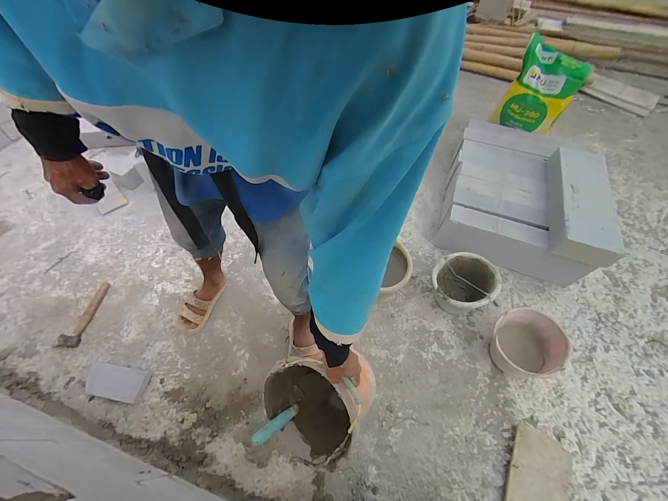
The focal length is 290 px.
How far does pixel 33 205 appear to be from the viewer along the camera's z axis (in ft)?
4.706

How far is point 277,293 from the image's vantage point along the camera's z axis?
2.393ft

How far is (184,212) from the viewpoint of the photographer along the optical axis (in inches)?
23.25

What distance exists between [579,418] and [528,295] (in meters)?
0.460

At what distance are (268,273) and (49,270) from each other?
3.956 feet

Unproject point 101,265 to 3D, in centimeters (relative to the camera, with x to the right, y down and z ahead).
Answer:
(-103.0, 6.8, 126.9)

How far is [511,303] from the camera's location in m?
1.231

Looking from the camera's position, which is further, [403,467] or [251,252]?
[251,252]

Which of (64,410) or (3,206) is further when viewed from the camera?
(3,206)

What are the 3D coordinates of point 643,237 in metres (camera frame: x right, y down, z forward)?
(1.513, -0.065, 1.403)

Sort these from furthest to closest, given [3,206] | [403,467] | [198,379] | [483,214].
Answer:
[3,206] → [483,214] → [198,379] → [403,467]

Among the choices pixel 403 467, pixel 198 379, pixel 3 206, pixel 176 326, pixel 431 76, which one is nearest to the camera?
pixel 431 76

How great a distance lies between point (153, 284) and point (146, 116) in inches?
44.83

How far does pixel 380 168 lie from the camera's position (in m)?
0.242

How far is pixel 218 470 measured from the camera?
87.4cm

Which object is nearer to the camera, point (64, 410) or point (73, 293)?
point (64, 410)

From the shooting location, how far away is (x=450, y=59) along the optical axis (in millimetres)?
193

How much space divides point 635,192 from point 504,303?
114.1cm

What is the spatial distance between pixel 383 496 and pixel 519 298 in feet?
3.057

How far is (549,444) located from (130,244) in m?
1.816

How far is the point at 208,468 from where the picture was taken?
870 mm

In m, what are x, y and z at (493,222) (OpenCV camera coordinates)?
(0.668, -0.118, 1.198)

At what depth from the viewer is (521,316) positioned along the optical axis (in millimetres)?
1059
